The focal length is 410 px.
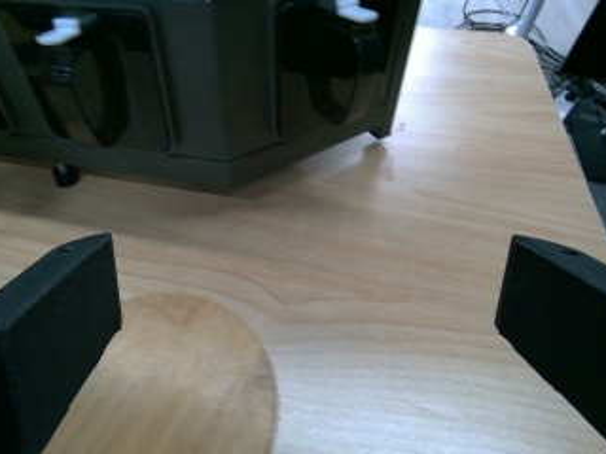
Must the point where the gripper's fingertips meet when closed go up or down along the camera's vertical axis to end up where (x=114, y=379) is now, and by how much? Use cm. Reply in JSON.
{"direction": "down", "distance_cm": 3.6}

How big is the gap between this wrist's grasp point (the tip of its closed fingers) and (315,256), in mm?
138

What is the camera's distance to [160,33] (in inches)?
7.36

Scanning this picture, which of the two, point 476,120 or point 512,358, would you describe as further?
point 476,120

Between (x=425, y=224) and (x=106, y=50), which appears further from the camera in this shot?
(x=425, y=224)

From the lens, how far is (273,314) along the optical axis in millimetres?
223

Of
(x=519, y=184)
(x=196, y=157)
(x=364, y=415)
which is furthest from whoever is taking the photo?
(x=519, y=184)

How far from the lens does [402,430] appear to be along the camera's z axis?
190 millimetres

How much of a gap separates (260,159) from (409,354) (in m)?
0.138

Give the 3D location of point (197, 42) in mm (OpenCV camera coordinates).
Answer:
(-49, -86, 188)

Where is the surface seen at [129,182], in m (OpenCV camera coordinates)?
(-0.123, -0.032, 0.283)

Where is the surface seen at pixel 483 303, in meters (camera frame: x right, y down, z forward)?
(0.100, 0.043, 0.236)

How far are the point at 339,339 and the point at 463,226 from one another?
0.384ft

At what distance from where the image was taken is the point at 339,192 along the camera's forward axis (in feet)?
0.942

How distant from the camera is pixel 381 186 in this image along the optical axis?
0.962 ft

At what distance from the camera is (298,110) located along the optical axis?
23.6 cm

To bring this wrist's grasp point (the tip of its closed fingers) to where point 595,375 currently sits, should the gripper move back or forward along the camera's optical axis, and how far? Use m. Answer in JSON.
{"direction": "back", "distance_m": 0.040}

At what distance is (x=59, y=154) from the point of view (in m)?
0.259

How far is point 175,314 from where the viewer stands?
0.123m

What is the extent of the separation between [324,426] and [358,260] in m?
0.097

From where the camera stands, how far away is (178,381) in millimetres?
110

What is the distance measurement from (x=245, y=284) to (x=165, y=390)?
0.126 m

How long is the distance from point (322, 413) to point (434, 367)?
0.201 ft

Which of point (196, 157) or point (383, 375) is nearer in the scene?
point (383, 375)

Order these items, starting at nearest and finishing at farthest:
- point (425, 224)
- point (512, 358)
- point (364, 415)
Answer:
1. point (364, 415)
2. point (512, 358)
3. point (425, 224)

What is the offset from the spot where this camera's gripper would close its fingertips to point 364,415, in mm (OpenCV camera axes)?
(29, 81, 80)

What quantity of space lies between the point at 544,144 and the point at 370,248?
0.183 metres
